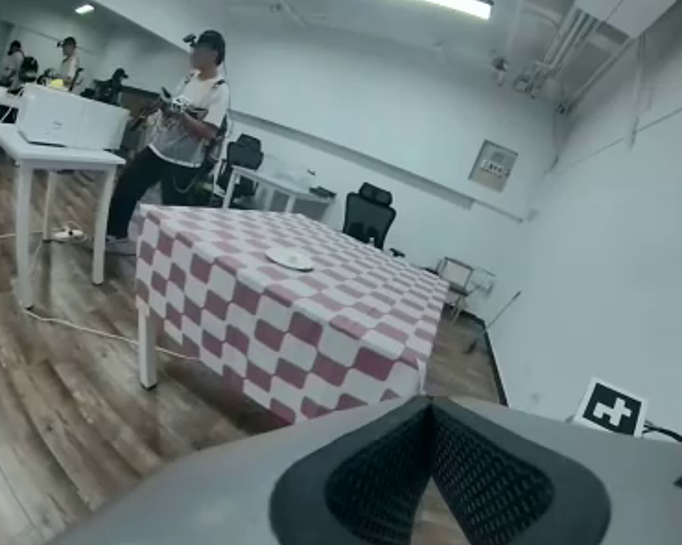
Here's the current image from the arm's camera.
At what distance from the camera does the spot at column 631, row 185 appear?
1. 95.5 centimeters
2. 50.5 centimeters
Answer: 1
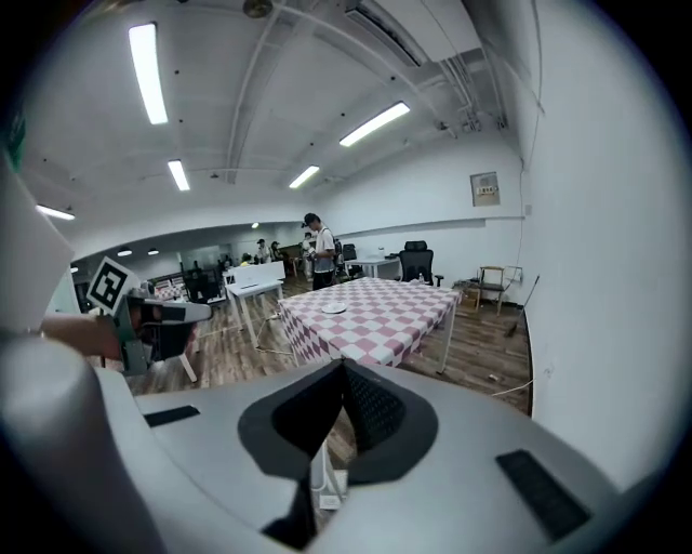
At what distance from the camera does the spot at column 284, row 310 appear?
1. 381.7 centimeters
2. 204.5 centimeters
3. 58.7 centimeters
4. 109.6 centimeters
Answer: 4
